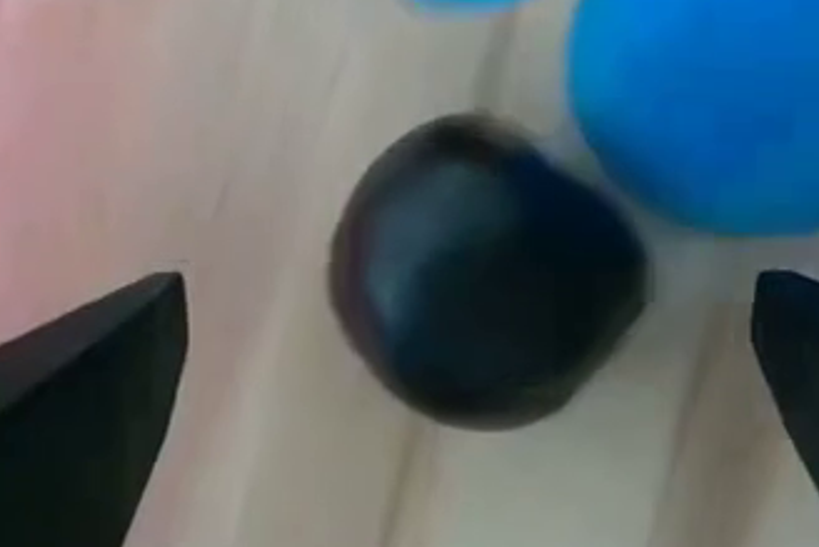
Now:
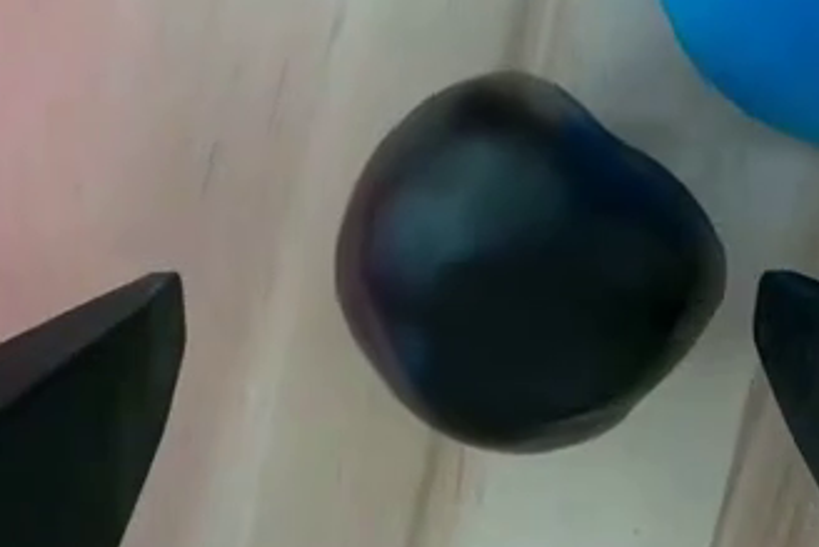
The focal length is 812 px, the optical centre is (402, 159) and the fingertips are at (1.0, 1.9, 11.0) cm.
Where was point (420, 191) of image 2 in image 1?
[401, 206]
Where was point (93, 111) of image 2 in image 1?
[119, 146]
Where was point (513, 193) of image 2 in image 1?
[480, 206]
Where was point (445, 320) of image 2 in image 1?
[422, 313]
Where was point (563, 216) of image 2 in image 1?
[522, 226]
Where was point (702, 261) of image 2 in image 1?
[631, 260]
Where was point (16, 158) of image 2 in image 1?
[48, 185]
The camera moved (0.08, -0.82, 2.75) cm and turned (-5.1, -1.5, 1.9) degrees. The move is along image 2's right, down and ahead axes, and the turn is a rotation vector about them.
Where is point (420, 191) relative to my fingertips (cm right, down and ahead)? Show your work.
Match in image 1: (401, 206)
Lens distortion: small
With the camera's turn undone = (401, 206) rotated by (5.1, 1.5, -1.9) degrees = (423, 133)
Disparity in y = 133 - 191 = -58 px
Pixels from centre = 133 - 159 = -26 px
Depth = (focal length * move down - pixels from centre * move ahead) / disparity = (812 * (-0.82) - (-26) * 2.75) / (-58) = (-665.84 - (-71.5)) / (-58) = -594.34 / (-58) = 10.2 cm
Right of the camera = (x - centre x) * depth / focal length = (420 - 402) * 10.2 / 812 = 0.2 cm
Down from the camera = (y - centre y) * depth / focal length = (191 - 159) * 10.2 / 812 = 0.4 cm
Offset = (right, down, depth) - fingertips = (0.2, 0.4, 10.2) - (1.0, 1.9, 11.0) = (-0.8, -1.5, -0.8) cm
Would closing now pinch that exact spot? maybe
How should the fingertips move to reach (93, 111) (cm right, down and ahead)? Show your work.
Match in image 1: (119, 146)
Lens distortion: small
With the camera's turn undone = (119, 146) rotated by (5.1, 1.5, -1.9) degrees = (140, 83)
Disparity in x = 140 - 93 = 47 px
Pixels from centre = 140 - 402 = -262 px
Depth = (focal length * move right - pixels from centre * move ahead) / disparity = (812 * 0.08 - (-262) * 2.75) / 47 = (64.96 - (-720.5)) / 47 = 785.46 / 47 = 16.7 cm
Right of the camera = (x - centre x) * depth / focal length = (93 - 402) * 16.7 / 812 = -6.4 cm
Down from the camera = (y - centre y) * depth / focal length = (111 - 159) * 16.7 / 812 = -1.0 cm
Offset = (right, down, depth) - fingertips = (-6.4, -1.0, 16.7) - (1.0, 1.9, 11.0) = (-7.4, -2.9, 5.7) cm
Would closing now pinch that exact spot? no
